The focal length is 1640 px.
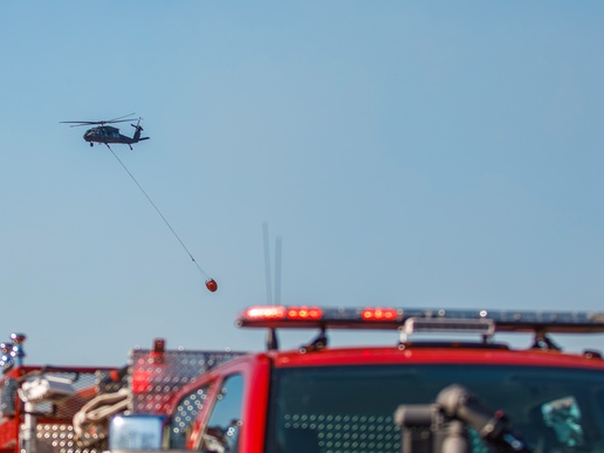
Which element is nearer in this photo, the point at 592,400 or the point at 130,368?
the point at 592,400

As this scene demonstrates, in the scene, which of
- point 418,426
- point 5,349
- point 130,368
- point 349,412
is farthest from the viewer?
point 5,349

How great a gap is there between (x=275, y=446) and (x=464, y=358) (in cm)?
94

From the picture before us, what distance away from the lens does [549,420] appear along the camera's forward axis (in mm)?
6124

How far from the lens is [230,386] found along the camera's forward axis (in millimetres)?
6337

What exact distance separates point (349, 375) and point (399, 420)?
1423 mm

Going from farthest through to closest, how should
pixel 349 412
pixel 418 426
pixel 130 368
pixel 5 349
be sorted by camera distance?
pixel 5 349 → pixel 130 368 → pixel 349 412 → pixel 418 426

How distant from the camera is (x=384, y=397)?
19.9ft

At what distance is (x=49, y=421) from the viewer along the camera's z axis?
8991 mm

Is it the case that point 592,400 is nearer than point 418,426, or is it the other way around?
point 418,426

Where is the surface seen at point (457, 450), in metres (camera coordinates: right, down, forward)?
(0.40, 0.58, 4.28)

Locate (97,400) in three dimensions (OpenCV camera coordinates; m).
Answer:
(-1.06, 0.90, 8.44)

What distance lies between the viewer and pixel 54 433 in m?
9.01

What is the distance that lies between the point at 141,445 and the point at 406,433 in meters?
0.98

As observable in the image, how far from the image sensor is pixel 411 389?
20.0 ft

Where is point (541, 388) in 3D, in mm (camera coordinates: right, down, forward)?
(905, 612, 6256)

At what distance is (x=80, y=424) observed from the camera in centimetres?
867

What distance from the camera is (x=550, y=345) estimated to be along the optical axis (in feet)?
22.7

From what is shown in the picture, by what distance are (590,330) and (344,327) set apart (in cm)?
107

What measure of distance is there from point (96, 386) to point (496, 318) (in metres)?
2.85

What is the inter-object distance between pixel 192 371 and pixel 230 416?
182 centimetres

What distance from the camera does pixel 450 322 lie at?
6.46 meters

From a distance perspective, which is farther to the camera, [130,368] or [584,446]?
[130,368]
